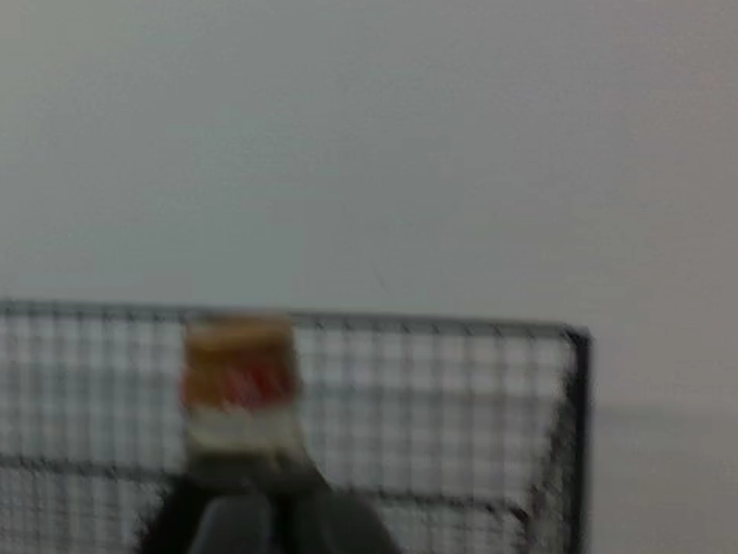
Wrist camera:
depth reading for the vinegar bottle near (239, 400) (inches): 16.2
lens-to-surface at (158, 350) distance (inches): 28.1
depth to the surface at (457, 372) (inches): 26.0
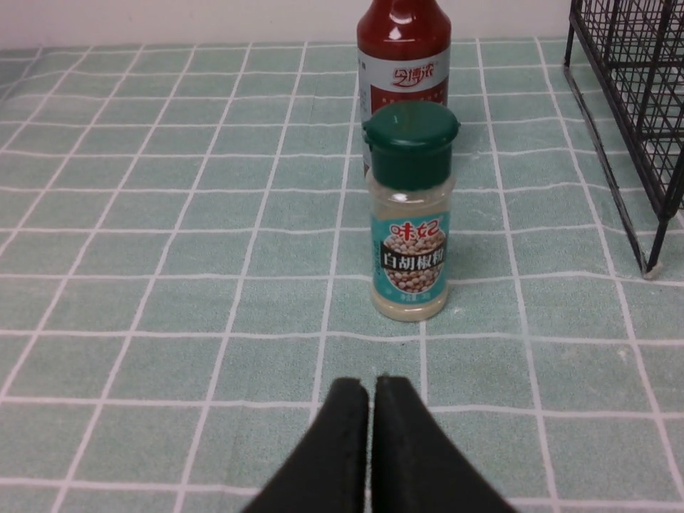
depth reading for the red bottle near (403, 65) (inches): 13.1
lens-to-shaker near (410, 214) distance (inches): 10.6
depth to the surface at (268, 282) (inches): 13.4
